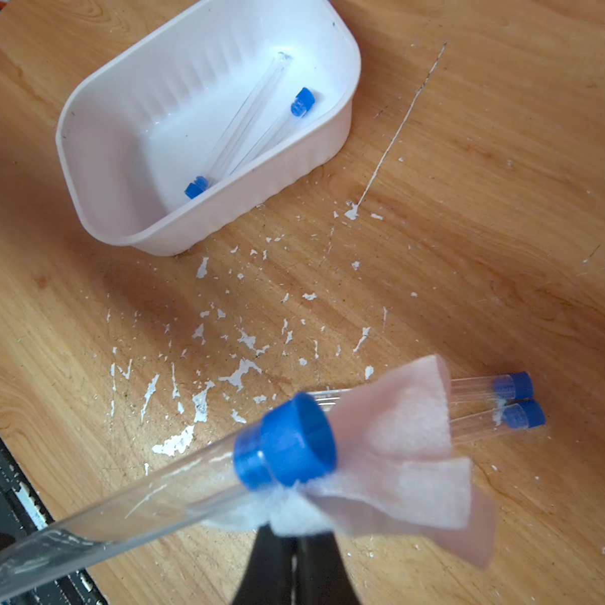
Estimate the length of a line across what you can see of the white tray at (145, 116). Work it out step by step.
True span ≈ 24.6 cm
Edges: (73, 201), (346, 28)
Span in pixels = √((346 − 73)² + (201 − 28)²) = 323 px
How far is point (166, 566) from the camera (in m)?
0.256
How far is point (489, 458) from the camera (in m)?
0.230
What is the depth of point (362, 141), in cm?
30.5
